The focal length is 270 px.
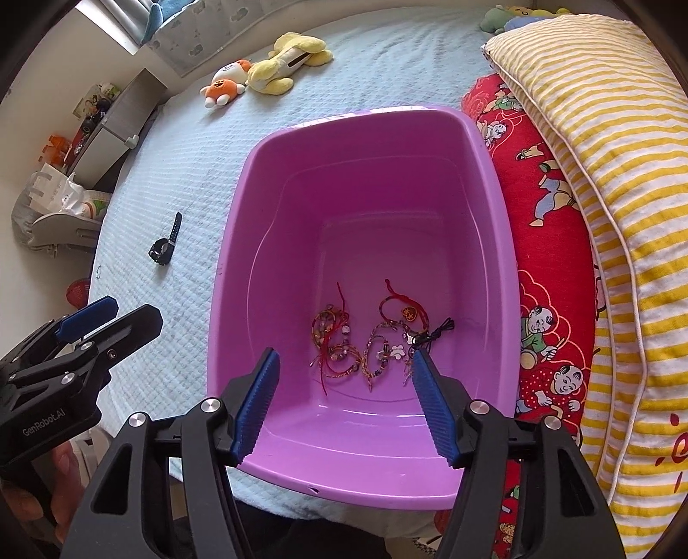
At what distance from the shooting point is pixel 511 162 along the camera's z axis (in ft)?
0.598

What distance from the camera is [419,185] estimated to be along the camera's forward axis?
12.54 inches

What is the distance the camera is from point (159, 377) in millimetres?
466

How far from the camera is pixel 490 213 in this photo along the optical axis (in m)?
0.174

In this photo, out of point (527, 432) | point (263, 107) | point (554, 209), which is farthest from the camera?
point (263, 107)

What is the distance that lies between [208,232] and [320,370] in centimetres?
37.4

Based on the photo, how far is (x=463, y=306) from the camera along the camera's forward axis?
0.296m

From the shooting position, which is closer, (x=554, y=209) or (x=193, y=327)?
(x=554, y=209)

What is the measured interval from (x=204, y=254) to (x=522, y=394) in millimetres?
557

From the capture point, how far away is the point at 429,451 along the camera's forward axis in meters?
0.216

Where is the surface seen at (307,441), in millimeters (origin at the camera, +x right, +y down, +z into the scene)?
(-40, 157, 248)

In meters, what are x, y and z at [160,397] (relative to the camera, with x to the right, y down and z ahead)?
(-0.418, 0.233, 0.456)

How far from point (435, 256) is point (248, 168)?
0.272 m

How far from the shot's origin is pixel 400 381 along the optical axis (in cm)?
33.9

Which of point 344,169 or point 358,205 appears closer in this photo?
point 344,169

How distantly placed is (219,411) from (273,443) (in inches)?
7.76

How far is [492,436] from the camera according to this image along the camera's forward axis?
0.062 meters

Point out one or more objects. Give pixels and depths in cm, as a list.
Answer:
- black wristwatch [164,242]: 51.3 cm
- purple plastic bin [232,240]: 24.0 cm
